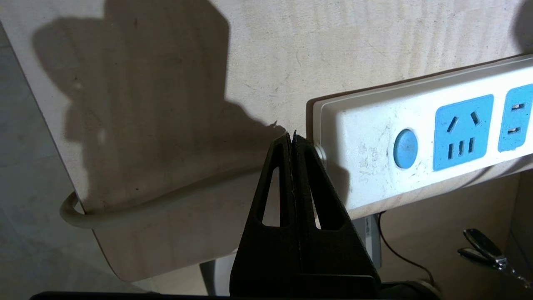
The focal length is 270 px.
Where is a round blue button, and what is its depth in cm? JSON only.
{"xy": [406, 143], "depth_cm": 15.3}
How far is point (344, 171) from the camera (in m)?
0.149
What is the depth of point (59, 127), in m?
0.125
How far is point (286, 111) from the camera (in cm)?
15.3
